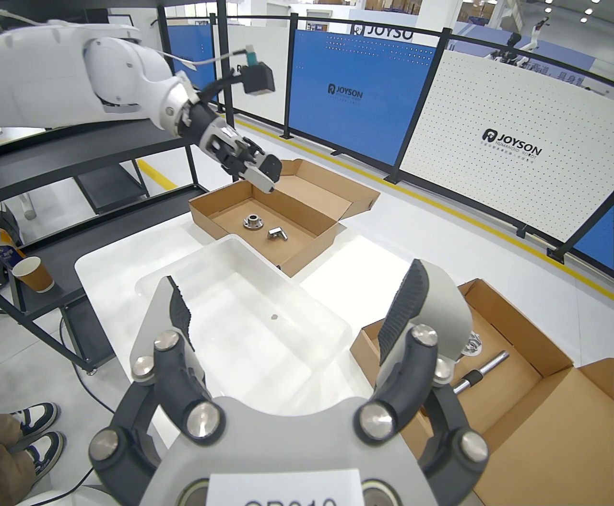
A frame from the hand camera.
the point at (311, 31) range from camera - 1.87 m
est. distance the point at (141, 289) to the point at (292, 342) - 0.26 m
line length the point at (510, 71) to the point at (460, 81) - 0.27 m
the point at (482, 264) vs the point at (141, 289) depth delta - 1.00 m
